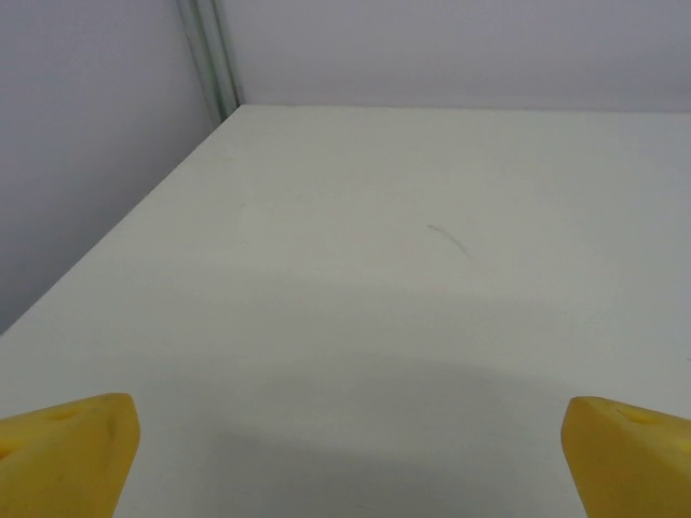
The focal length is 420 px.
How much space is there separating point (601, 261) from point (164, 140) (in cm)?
40.3

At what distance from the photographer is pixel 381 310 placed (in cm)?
22.4

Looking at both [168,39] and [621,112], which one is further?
[168,39]

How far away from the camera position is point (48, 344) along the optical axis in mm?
226

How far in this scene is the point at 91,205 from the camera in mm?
355

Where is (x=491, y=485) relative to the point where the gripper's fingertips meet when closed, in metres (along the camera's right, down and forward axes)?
(0.053, 0.049, 0.062)

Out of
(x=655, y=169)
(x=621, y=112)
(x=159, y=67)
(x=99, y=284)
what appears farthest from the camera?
(x=159, y=67)

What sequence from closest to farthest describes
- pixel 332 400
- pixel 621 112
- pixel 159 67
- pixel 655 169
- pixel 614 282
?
1. pixel 332 400
2. pixel 614 282
3. pixel 655 169
4. pixel 621 112
5. pixel 159 67

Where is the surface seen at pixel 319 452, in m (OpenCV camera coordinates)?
(-0.009, 0.078, 0.170)

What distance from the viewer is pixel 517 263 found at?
9.49 inches

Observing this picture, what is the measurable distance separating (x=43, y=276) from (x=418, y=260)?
0.283 metres

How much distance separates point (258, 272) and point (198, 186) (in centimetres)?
12.6

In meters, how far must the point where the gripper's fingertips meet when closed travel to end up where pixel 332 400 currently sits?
0.098

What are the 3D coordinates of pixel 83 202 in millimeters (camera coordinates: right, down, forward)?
(-213, -47, 347)

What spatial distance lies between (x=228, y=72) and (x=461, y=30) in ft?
0.831

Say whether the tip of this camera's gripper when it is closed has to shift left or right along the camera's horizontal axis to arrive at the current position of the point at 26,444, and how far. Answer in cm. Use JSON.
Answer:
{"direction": "left", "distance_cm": 5.4}

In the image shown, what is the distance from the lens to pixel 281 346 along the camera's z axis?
21.1 cm

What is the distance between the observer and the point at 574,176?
0.995ft

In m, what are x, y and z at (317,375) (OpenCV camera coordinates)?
(-0.011, 0.054, 0.197)

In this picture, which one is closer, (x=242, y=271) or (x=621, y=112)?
(x=242, y=271)

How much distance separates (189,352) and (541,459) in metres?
0.165

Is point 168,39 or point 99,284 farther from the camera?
point 168,39

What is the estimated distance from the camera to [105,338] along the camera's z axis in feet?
0.741

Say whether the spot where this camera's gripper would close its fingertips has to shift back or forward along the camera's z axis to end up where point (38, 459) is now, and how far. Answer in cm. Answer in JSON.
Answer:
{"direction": "back", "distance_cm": 2.6}

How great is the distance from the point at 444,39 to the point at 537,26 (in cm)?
8.3

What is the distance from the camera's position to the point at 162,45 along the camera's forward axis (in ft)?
1.357

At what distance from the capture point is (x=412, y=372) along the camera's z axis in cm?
19.4
